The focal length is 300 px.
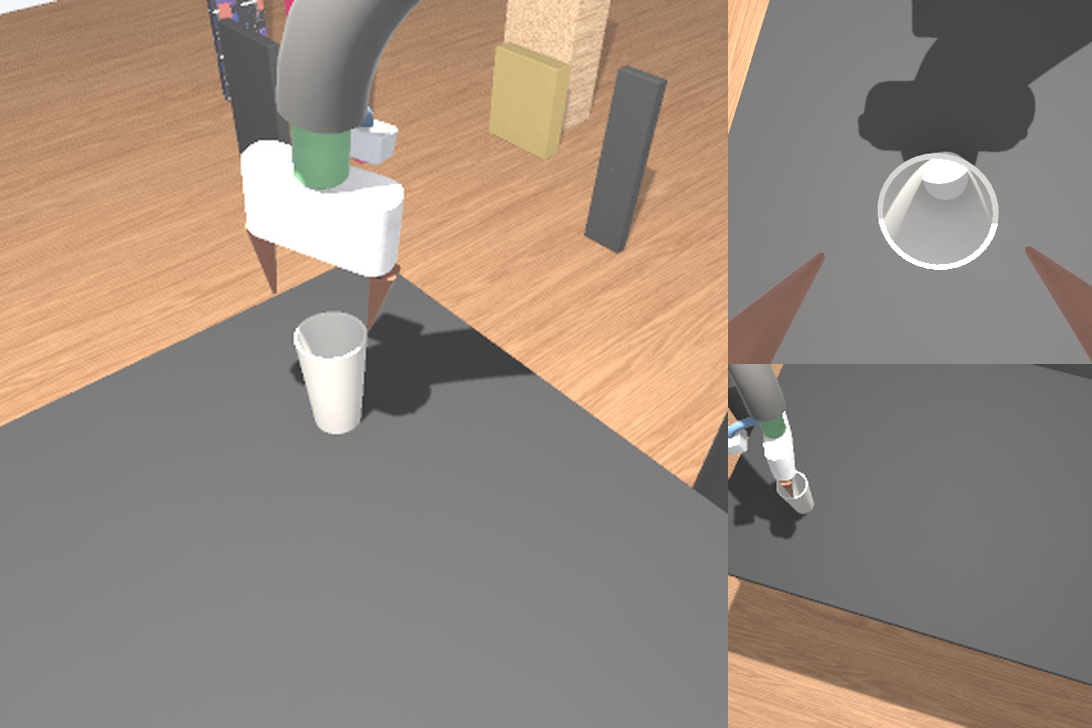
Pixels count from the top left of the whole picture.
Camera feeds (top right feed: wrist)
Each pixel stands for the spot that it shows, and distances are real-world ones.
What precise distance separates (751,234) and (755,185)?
53mm

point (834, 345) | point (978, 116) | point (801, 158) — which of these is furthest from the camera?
point (834, 345)

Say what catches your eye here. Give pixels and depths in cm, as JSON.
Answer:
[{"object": "cup", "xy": [937, 210], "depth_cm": 24.1}]

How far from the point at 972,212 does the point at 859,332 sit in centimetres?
20.1

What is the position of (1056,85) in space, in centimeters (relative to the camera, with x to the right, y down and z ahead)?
(11.9, -7.8, 23.7)

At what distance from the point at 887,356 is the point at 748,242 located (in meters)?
0.19

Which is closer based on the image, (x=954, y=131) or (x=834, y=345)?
(x=954, y=131)

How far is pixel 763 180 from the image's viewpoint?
0.30 metres

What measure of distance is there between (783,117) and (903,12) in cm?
14.2

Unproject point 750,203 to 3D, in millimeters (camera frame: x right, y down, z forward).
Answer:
(-161, 22, 304)

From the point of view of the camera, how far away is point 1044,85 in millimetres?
238

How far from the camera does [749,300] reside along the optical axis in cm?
32.9

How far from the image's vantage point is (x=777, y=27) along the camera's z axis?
26.4cm

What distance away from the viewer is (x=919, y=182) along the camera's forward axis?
0.830ft

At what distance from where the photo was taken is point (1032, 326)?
281mm

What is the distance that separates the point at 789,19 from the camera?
0.26 metres

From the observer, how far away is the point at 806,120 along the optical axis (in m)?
0.28
